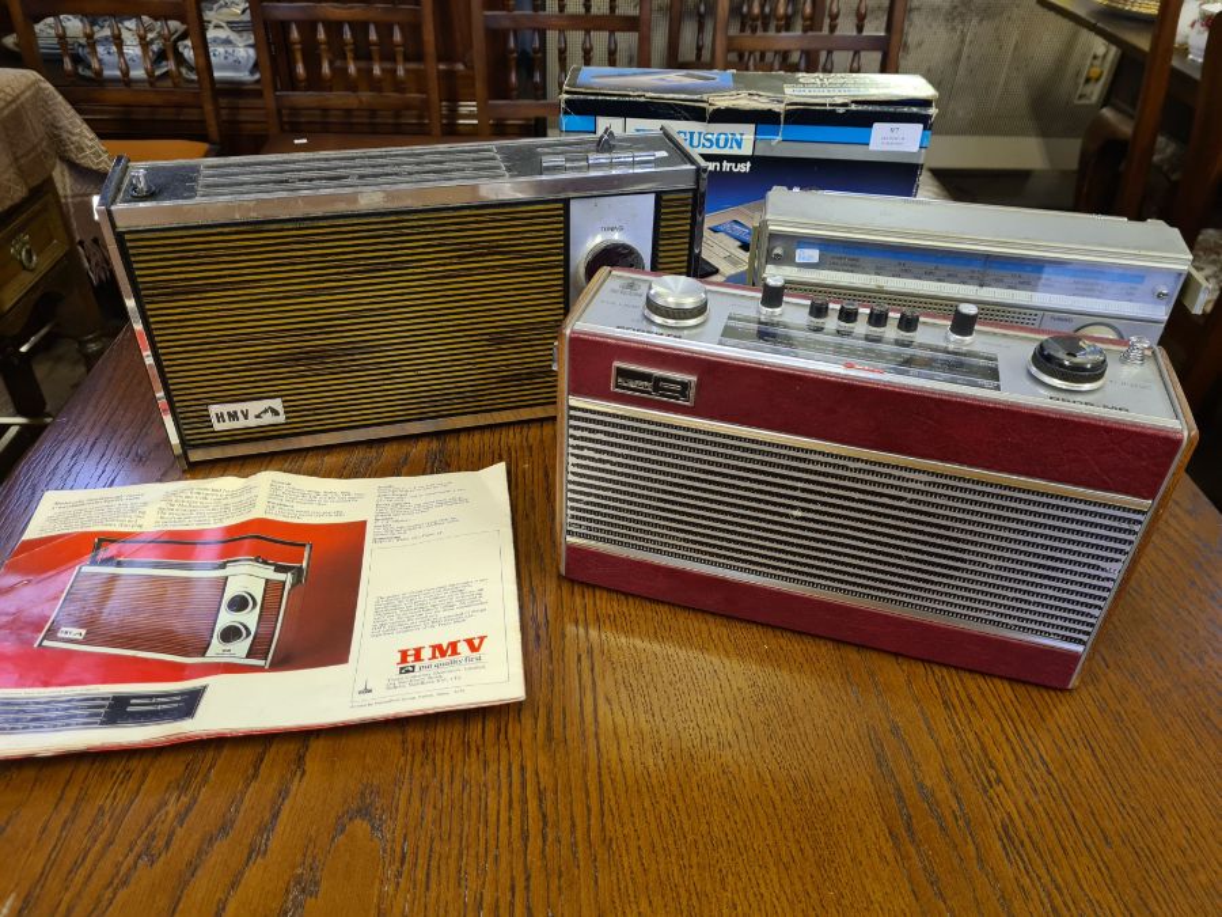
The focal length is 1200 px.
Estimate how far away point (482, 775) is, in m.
0.544
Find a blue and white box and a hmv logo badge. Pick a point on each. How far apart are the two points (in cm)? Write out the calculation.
Blue and white box: pixel (769, 124), depth ≈ 83.6 cm
Hmv logo badge: pixel (246, 413), depth ≈ 70.9 cm
Difference in the image plane ≈ 38.6 cm
Depth difference = 83.6 − 70.9 = 12.7 cm
Straight-line distance = √(difference in the image plane² + depth difference²) = √(38.6² + 12.7²) = 40.6 cm
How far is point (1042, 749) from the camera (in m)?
0.564
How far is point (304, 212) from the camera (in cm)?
65.4
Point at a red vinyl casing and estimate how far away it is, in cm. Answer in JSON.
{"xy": [868, 431], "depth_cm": 54.9}
